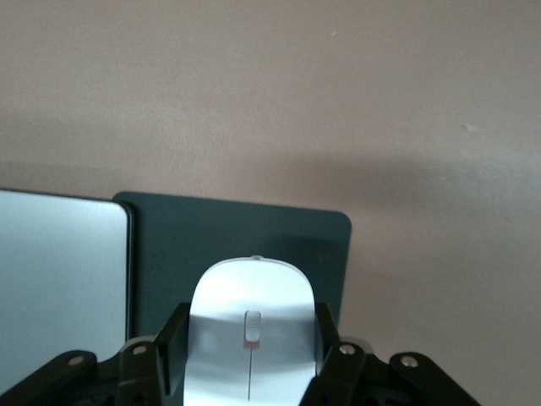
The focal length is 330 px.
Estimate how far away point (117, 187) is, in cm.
21.8
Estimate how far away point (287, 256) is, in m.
0.221
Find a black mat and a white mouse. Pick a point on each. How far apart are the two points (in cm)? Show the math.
Black mat: pixel (237, 241), depth ~ 22.0 cm
White mouse: pixel (252, 339), depth ~ 14.0 cm
Offset in the image plane ~ 3.7 cm
Depth offset = 22.0 - 14.0 = 8.0 cm
Distance = sqrt(offset in the image plane**2 + depth offset**2) = sqrt(3.7**2 + 8.0**2) = 8.8 cm
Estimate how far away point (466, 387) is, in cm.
23.0
